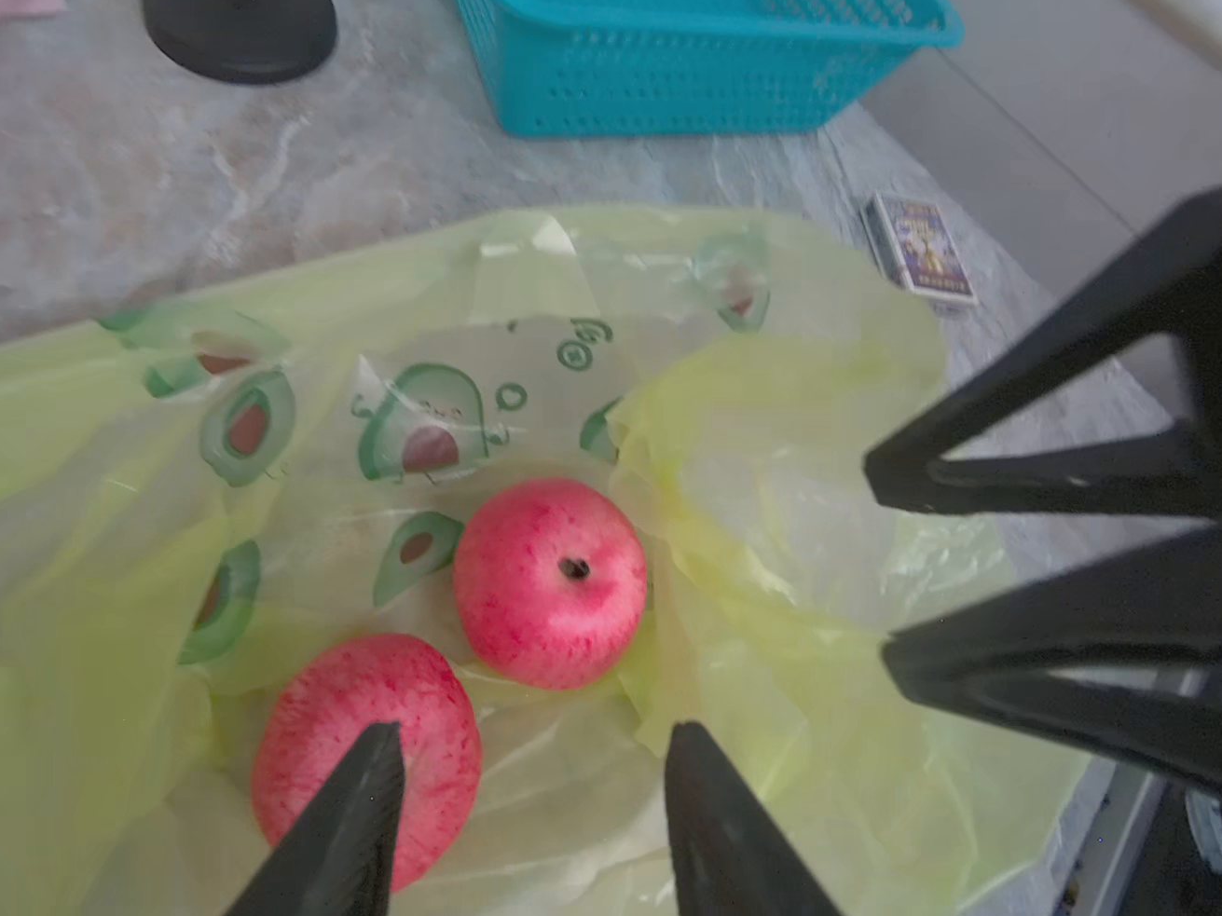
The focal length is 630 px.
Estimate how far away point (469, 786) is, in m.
0.202
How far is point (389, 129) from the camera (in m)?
0.386
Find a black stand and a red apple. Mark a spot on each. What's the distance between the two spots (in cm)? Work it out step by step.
Black stand: pixel (237, 9), depth: about 38.0 cm
Red apple: pixel (547, 568), depth: about 21.7 cm
Difference across the image: about 33.1 cm
Depth difference = 38.0 - 21.7 = 16.3 cm
Distance = sqrt(difference across the image^2 + depth difference^2) = sqrt(33.1^2 + 16.3^2) = 36.9 cm
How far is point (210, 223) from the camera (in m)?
0.325
